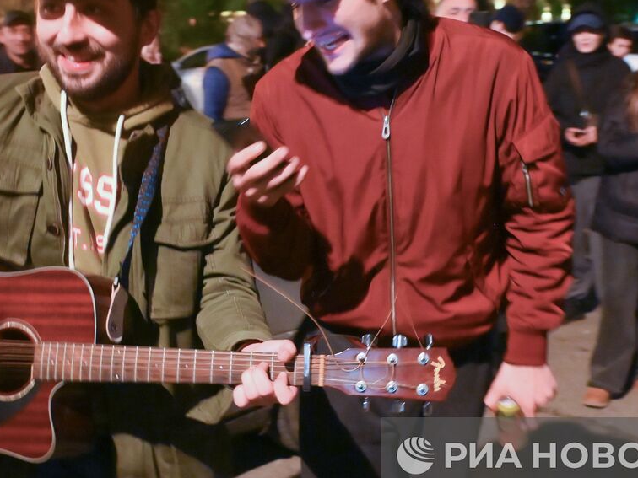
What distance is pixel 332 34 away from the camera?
2155 mm

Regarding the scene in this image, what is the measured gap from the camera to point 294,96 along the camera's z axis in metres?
2.38

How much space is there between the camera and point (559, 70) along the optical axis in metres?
5.94

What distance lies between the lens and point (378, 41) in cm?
220

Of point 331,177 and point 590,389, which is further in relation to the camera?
point 590,389

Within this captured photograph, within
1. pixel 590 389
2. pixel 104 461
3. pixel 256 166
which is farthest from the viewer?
pixel 590 389

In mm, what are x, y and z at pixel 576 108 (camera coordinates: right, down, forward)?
(1698, -861, 5829)

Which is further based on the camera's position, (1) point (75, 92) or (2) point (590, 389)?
(2) point (590, 389)

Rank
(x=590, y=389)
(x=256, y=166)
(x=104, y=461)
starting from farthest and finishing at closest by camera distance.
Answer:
(x=590, y=389), (x=104, y=461), (x=256, y=166)

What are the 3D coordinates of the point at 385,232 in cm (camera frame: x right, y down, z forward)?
(17, -2, 233)

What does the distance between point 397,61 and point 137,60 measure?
620mm

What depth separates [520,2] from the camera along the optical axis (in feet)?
89.9

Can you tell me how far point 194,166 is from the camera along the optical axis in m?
2.09

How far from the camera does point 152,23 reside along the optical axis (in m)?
2.15

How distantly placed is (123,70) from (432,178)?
0.79 m

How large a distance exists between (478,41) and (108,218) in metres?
1.02

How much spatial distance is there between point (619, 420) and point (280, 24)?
343cm

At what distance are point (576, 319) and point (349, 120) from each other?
4.44m

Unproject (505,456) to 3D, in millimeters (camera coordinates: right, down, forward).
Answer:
(873, 1014, 4194)

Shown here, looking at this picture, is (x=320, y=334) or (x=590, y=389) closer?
(x=320, y=334)

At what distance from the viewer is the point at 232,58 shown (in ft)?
20.2

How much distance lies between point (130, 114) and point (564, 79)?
4386mm

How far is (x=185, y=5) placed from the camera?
1665cm
